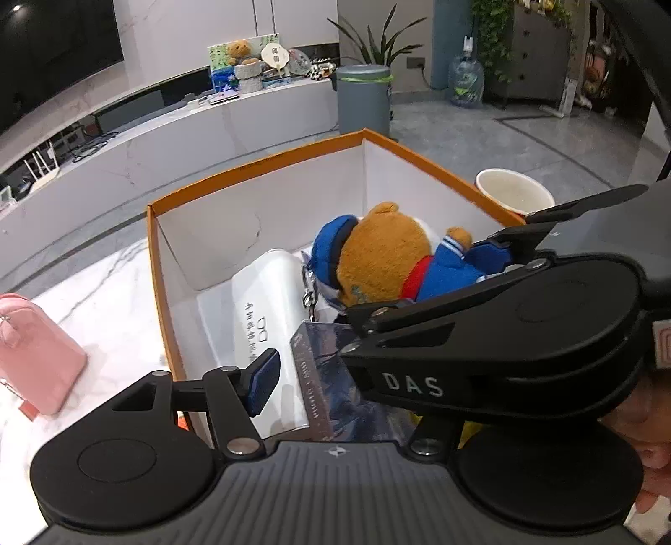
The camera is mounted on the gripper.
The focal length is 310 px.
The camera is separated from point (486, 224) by 206 millimeters.
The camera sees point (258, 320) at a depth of 229 millimeters.
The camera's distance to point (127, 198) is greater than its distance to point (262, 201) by 1007 millimeters.
